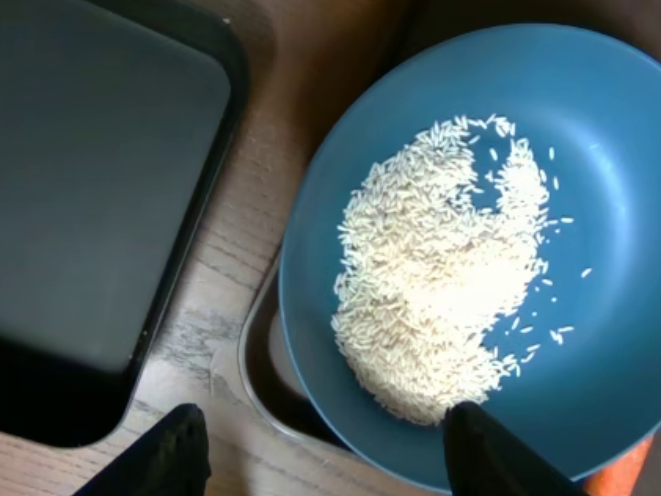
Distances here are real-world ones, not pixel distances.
line length the point at (184, 14) to the point at (49, 99): 70 mm
camera-to-point at (184, 14) distance: 221 mm
straight-line distance the point at (175, 379) to the point at (622, 253): 232 mm
depth at the point at (391, 438): 236 mm
